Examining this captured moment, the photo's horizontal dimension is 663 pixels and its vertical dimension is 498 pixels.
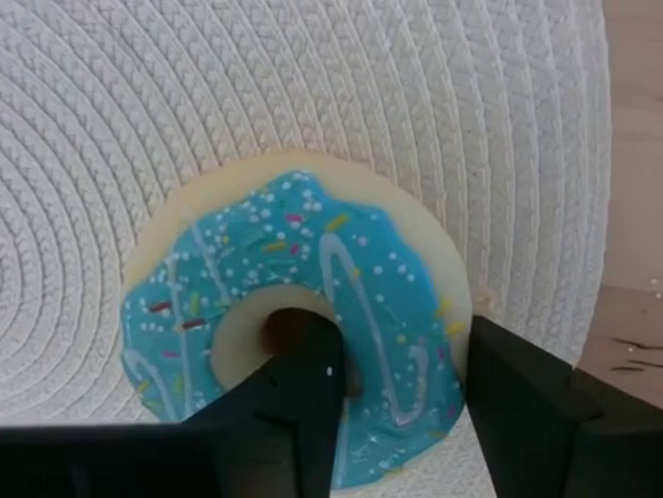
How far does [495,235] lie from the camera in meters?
0.11

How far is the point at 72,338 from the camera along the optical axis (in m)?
0.14

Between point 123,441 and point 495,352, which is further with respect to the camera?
point 495,352

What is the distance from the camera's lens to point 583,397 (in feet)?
0.21

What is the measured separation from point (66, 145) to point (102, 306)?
0.04m

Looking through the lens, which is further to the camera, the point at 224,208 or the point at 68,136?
the point at 68,136

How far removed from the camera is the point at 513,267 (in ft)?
0.36

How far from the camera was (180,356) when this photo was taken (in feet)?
0.31

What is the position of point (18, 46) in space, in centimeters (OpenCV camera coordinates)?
(-7.5, -4.9, 11.3)

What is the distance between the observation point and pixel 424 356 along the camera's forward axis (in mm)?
83

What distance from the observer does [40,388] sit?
0.14 m

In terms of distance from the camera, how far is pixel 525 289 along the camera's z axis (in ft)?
0.36

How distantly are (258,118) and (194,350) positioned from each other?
0.180ft

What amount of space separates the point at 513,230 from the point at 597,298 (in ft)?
0.09

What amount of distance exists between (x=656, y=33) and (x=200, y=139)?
10.4 cm

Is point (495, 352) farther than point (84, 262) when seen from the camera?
No

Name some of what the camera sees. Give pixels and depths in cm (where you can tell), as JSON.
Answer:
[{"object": "blue-iced ring", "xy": [406, 367]}, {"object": "large blue-iced donut", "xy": [294, 311], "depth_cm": 9.2}, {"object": "mat", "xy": [79, 165], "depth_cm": 11.9}]

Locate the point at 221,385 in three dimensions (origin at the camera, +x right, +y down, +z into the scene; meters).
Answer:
(-0.023, 0.028, 0.095)
